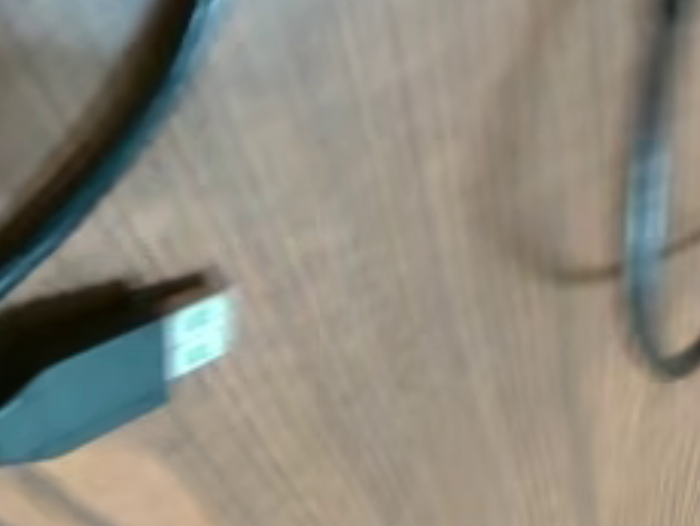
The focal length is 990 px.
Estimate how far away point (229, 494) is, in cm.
18.4
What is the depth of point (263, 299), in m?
0.155
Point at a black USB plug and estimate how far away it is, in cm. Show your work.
Pixel: (89, 357)
Endpoints: (47, 309), (105, 433)
Size in pixels = sqrt((105 - 47)^2 + (433 - 309)^2) = 137 px
Actual size ≈ 1.9 cm
Distance from the camera = focal length * actual size / size in pixels = 990 * 1.9 / 137 = 13.7 cm
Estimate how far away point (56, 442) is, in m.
0.132
